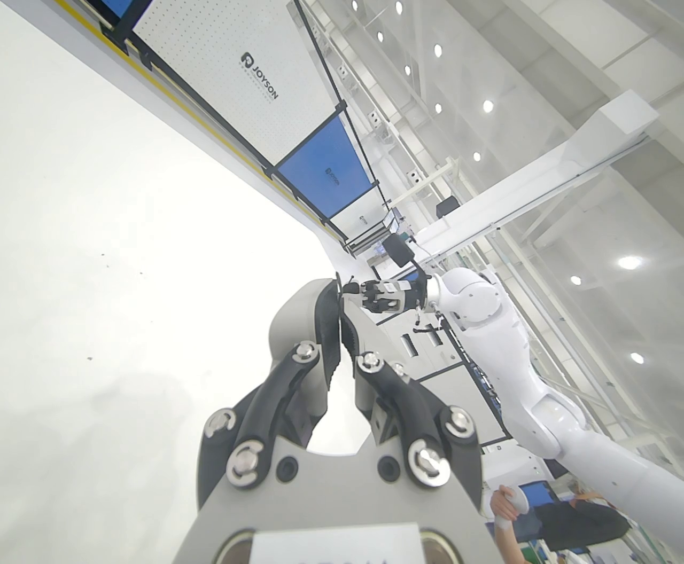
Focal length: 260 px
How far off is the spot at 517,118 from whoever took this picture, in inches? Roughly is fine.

Approx. 130 in.

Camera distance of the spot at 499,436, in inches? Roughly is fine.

Approx. 41 in.

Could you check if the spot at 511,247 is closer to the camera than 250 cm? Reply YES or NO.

NO.

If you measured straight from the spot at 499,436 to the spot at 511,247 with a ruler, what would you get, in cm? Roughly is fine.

Approx. 462 cm.

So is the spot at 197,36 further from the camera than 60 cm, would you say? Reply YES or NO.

YES.

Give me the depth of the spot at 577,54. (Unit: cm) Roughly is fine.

Approx. 208 cm.

